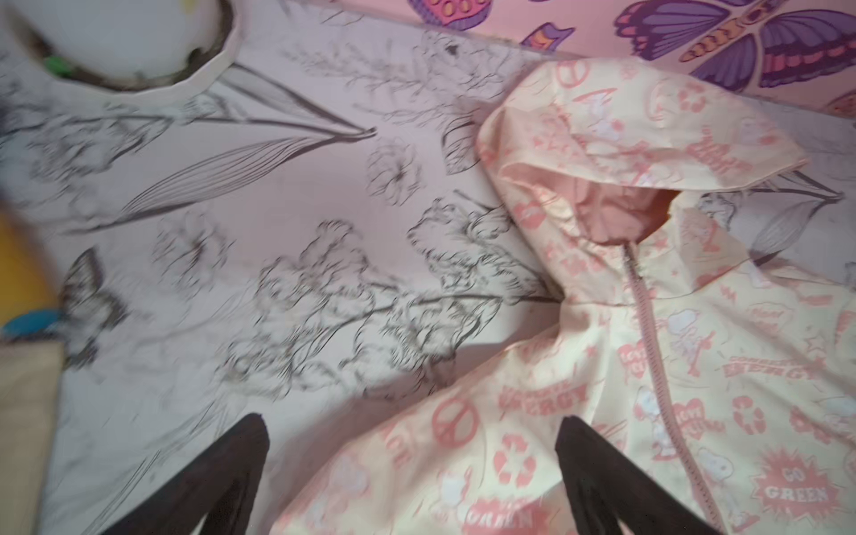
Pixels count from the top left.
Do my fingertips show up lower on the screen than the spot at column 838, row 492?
no
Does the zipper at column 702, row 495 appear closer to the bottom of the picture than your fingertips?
yes
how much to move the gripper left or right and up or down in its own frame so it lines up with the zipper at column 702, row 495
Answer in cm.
right by 23.6 / down by 18.1
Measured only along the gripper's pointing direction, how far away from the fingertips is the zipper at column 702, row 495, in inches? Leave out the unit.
3.0
